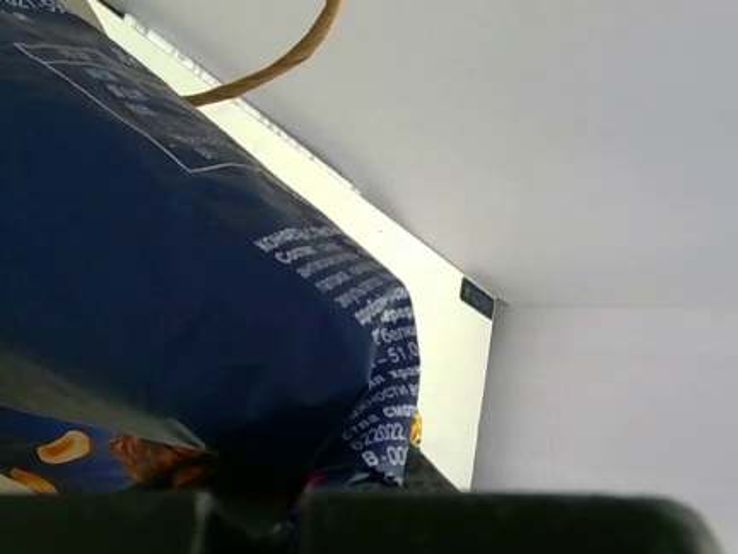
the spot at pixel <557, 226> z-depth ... 759 millimeters
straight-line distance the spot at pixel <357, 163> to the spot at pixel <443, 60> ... 204 millimeters
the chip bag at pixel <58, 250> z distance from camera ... 100 millimeters
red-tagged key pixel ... red-tagged key not visible
